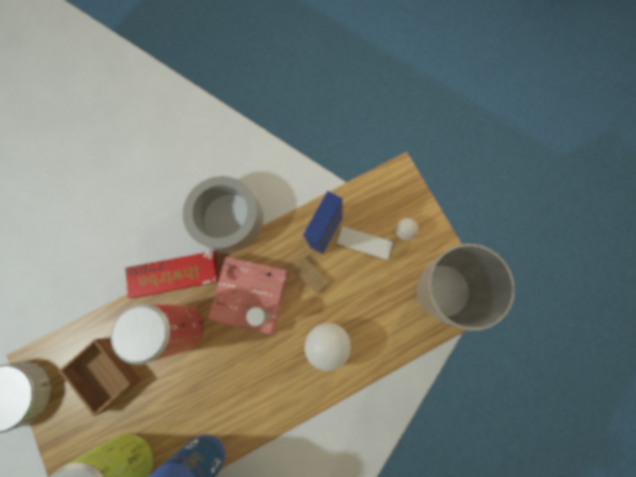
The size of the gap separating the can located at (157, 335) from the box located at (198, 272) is 2.2 cm.
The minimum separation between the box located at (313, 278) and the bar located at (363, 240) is 4.8 cm.
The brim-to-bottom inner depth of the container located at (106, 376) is 2.7 cm.
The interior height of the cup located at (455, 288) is 12.9 cm.
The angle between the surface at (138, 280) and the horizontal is 0°.
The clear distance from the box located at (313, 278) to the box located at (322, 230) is 1.6 cm.
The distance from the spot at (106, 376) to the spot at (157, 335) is 18.0 cm.
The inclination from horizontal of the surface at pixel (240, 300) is 1°.
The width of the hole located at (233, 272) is 2.0 cm.
